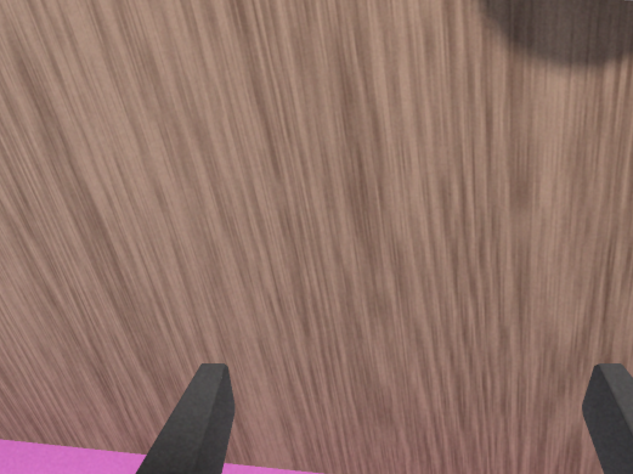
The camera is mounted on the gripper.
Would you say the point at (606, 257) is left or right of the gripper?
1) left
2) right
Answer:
2) right
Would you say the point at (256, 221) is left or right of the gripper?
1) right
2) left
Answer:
2) left
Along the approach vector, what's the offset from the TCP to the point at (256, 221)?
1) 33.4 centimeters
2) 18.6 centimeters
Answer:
1) 33.4 centimeters
